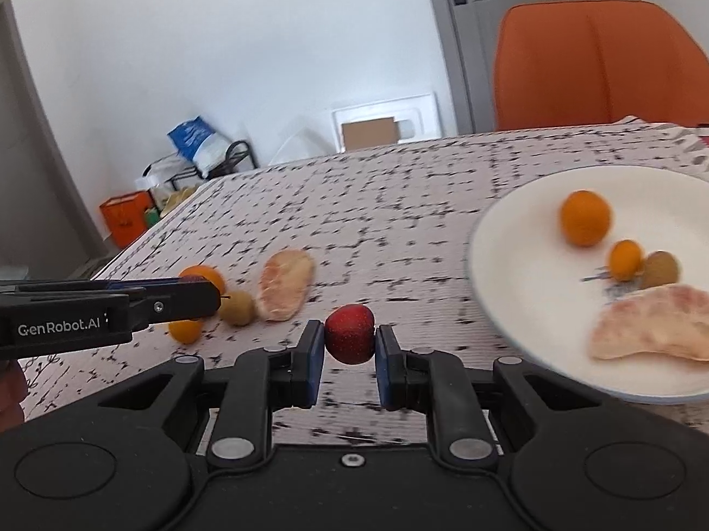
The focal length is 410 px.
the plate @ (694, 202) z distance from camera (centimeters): 20.5
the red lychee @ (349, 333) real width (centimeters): 1.6
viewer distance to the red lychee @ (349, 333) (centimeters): 12.4
